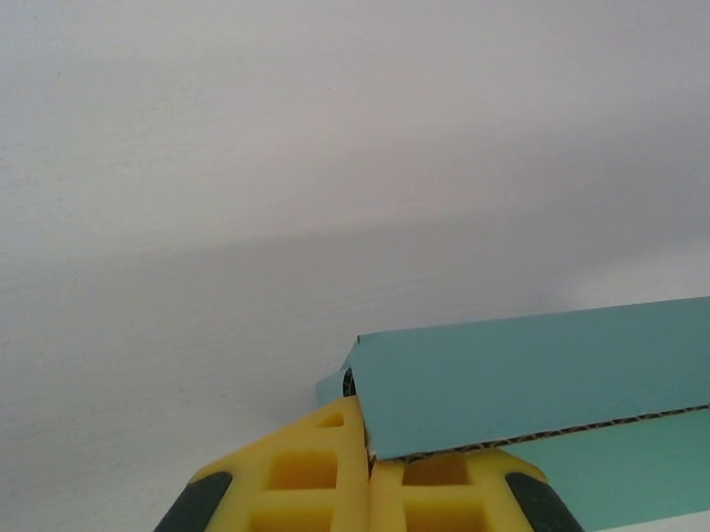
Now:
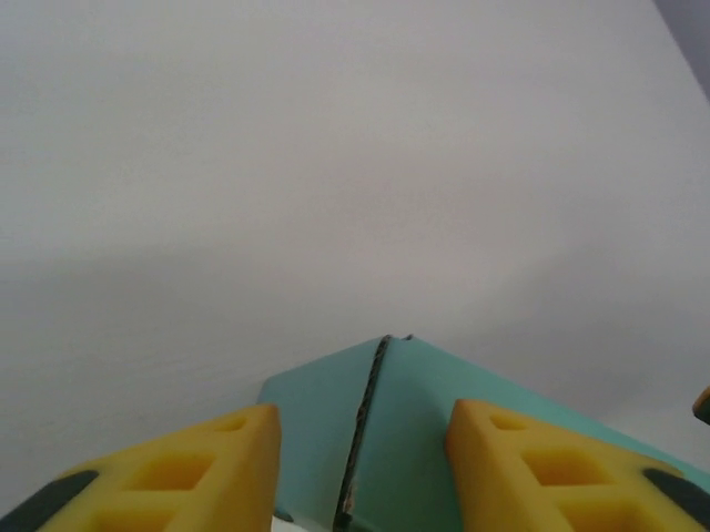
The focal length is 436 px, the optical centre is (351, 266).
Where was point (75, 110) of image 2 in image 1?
[136, 114]
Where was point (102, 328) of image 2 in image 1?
[152, 305]
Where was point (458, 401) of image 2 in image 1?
moved
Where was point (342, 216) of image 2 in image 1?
[381, 199]
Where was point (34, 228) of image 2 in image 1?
[101, 219]
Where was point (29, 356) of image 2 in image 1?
[94, 326]
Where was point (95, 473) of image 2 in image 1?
on the gripper
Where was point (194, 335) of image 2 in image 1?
[230, 313]
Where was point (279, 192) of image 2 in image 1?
[316, 177]
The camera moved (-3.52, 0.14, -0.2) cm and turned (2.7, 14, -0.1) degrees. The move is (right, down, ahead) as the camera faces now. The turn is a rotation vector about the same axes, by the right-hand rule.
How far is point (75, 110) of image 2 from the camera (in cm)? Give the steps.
Match in image 1: (136, 114)
Lens distortion: small
Without the rotation = (136, 114) rotated by (-2.7, -14, 0.1) degrees = (-12, 112)
Parallax in x = -12 - 75 = -87 px
Pixels from centre = -12 - 351 = -363 px
Depth = (focal length * move right - pixels from centre * move ahead) / parallax = (436 * (-3.52) - (-363) * (-0.2)) / (-87) = (-1534.72 - 72.6) / (-87) = -1607.32 / (-87) = 18.5 cm
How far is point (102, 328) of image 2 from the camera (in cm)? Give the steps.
Match in image 1: (152, 305)
Lens distortion: small
Without the rotation = (152, 305) rotated by (-2.7, -14, 0.1) degrees = (2, 334)
Parallax in x = 2 - 102 = -100 px
Pixels from centre = 2 - 351 = -349 px
Depth = (focal length * move right - pixels from centre * move ahead) / parallax = (436 * (-3.52) - (-349) * (-0.2)) / (-100) = (-1534.72 - 69.8) / (-100) = -1604.52 / (-100) = 16.0 cm
